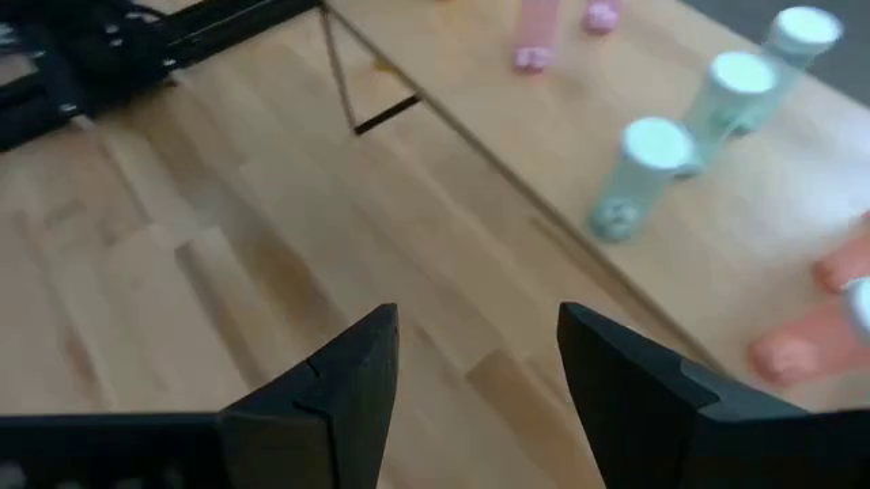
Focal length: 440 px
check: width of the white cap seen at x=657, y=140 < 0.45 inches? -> No
